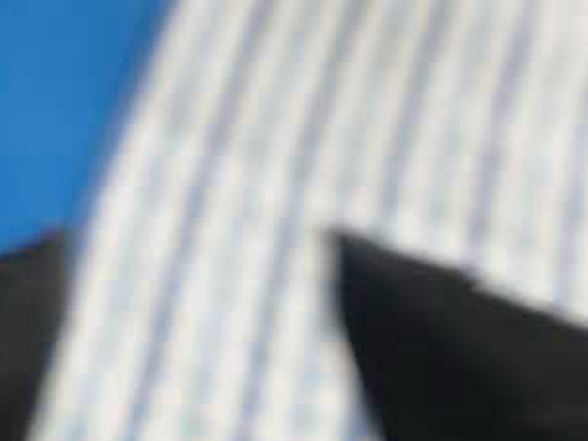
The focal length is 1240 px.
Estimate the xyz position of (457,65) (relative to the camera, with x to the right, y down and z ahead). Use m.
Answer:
(0.053, -0.051, 0.410)

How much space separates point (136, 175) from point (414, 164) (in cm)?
8.6

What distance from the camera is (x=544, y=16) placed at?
0.43 metres

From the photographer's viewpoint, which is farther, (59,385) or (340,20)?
(340,20)

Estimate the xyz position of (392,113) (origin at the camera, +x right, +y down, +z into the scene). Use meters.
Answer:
(0.031, -0.033, 0.392)

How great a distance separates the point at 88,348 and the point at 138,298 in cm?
2.2

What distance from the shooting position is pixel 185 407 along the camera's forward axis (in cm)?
31.9

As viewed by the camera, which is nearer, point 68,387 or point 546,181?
point 68,387

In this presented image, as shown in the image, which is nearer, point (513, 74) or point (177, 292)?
point (177, 292)

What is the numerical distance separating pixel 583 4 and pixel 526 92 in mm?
50

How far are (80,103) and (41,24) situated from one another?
3.3 centimetres

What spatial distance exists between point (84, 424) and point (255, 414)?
4.5cm

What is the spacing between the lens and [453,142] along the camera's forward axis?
39.1 cm

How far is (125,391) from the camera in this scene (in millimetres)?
317

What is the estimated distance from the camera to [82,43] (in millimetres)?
379

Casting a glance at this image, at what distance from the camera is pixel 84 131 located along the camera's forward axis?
361mm

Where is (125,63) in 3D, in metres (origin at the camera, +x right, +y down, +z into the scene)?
(-0.052, -0.049, 0.379)

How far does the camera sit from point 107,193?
0.35m

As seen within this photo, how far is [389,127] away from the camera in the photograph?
389 millimetres

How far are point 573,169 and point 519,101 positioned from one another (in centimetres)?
2.9

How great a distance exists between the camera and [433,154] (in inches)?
15.23
